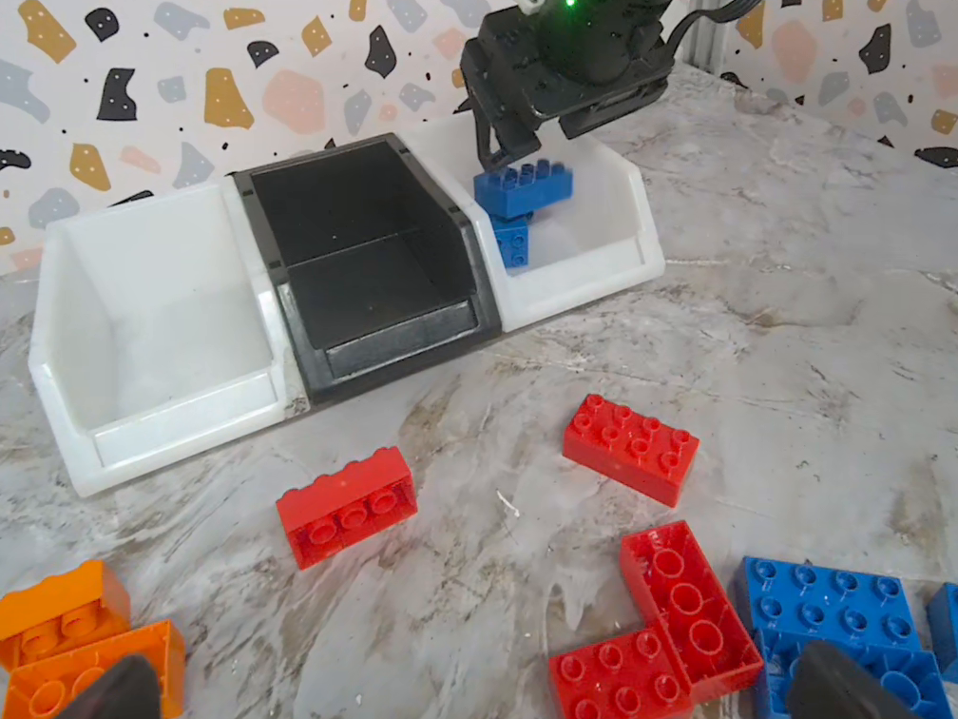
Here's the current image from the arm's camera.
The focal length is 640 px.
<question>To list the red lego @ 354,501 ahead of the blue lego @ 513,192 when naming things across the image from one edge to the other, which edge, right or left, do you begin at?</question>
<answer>left</answer>
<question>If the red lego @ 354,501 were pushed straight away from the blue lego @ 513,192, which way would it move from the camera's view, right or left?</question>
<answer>left</answer>
